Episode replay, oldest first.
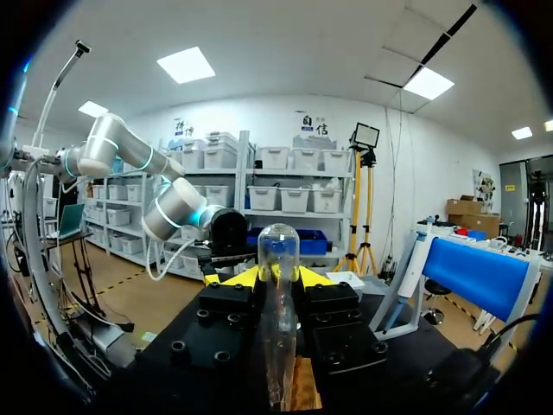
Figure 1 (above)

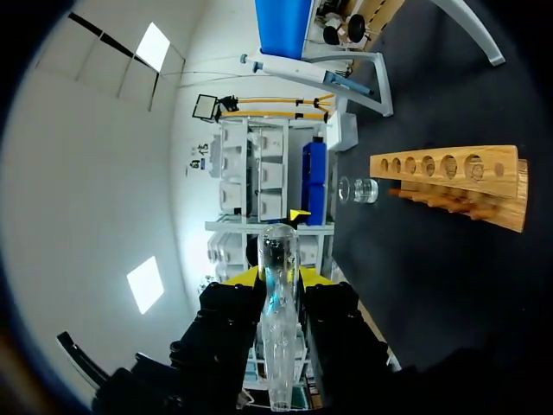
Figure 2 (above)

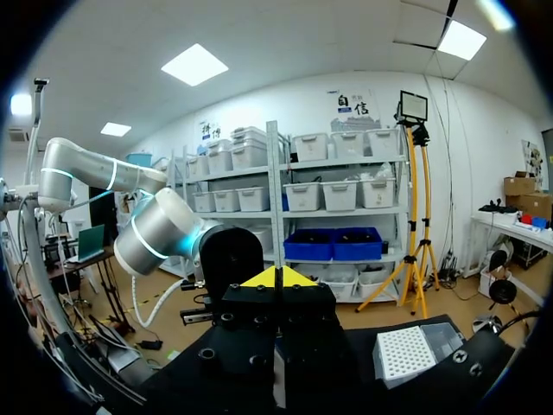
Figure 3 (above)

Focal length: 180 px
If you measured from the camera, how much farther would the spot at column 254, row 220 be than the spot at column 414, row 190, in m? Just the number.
1.09

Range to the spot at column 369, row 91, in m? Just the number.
1.72

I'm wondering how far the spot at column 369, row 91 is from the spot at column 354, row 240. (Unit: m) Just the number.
1.75

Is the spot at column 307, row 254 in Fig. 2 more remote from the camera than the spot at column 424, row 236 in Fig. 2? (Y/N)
Y.

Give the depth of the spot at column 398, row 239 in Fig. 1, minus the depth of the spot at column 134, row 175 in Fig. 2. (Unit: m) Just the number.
0.64

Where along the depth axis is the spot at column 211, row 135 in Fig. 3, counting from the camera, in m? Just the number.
2.47

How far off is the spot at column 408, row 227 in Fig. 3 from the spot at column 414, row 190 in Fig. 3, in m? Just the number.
0.31

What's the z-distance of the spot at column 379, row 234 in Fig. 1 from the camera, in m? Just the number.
2.26

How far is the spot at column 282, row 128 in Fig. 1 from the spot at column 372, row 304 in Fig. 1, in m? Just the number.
2.33

